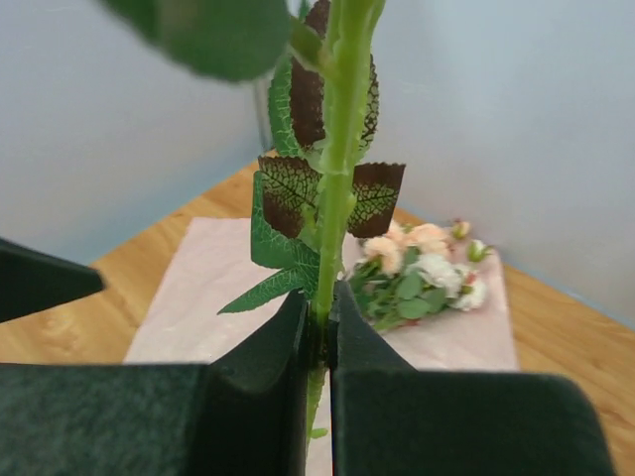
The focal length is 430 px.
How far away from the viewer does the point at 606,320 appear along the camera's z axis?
597 mm

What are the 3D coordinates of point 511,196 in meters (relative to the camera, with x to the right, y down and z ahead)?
(0.287, -0.061, 0.612)

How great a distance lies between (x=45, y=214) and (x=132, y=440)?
2.520 ft

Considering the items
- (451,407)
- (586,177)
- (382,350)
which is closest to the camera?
(451,407)

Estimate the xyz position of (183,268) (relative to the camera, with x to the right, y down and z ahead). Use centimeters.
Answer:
(-21.7, 4.9, 70.7)

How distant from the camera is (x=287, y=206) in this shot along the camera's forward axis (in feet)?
0.374

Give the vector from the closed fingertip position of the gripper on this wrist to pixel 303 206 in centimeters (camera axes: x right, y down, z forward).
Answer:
(-0.7, -2.7, -3.7)

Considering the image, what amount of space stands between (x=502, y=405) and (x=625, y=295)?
0.683m

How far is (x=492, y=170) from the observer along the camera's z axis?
0.611 meters

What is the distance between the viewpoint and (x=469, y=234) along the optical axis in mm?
704

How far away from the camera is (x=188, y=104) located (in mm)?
774

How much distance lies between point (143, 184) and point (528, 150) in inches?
25.14

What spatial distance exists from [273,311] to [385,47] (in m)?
0.426

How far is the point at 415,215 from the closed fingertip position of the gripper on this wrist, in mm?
648

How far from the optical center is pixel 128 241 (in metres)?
0.756

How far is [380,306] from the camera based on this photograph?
0.600 metres

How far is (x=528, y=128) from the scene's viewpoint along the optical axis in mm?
539

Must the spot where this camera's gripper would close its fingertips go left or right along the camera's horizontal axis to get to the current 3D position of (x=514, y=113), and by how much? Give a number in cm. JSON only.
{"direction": "right", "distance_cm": 25.5}

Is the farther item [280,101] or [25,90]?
[25,90]

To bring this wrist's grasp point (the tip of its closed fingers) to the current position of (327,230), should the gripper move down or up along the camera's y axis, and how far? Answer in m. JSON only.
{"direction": "up", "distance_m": 0.020}

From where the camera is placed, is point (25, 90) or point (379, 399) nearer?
point (379, 399)

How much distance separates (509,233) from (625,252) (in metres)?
0.158

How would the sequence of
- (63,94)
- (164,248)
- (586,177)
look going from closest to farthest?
(586,177) < (63,94) < (164,248)

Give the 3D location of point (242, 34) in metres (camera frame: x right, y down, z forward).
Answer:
(-0.010, -0.028, 0.059)

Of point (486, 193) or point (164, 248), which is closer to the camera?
point (486, 193)

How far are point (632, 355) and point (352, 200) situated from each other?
64.6 centimetres

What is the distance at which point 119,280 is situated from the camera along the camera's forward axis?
0.698 meters
